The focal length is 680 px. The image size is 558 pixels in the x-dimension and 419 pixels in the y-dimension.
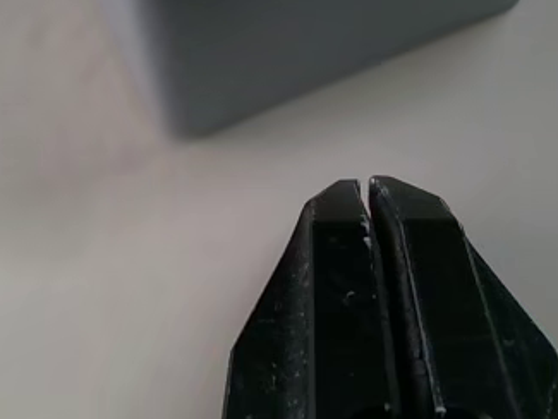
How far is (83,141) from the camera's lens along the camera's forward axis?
0.117 metres

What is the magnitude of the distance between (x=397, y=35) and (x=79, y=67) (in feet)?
0.192

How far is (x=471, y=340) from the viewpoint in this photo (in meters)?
0.063

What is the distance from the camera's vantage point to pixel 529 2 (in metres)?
0.131

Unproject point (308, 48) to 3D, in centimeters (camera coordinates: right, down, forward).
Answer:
(0.5, -2.6, 10.9)

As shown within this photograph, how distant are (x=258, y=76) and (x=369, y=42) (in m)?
0.022

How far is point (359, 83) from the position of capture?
0.124m

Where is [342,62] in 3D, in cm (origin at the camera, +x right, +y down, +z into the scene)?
(1.1, -2.6, 11.8)

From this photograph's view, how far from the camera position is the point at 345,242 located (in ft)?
0.243

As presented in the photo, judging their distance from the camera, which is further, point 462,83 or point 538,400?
point 462,83

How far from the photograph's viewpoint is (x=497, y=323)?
65 millimetres

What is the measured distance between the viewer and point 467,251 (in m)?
0.071

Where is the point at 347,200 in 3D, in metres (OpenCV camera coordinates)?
(0.009, -0.001, 0.087)

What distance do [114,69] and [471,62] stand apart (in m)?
0.067

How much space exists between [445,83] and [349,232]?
0.060m

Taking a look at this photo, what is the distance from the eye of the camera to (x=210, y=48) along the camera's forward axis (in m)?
0.097

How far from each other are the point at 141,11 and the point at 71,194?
0.039m

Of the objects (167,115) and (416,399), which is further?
(167,115)

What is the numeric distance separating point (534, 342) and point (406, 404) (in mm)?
14

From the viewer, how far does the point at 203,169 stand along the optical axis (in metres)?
0.116
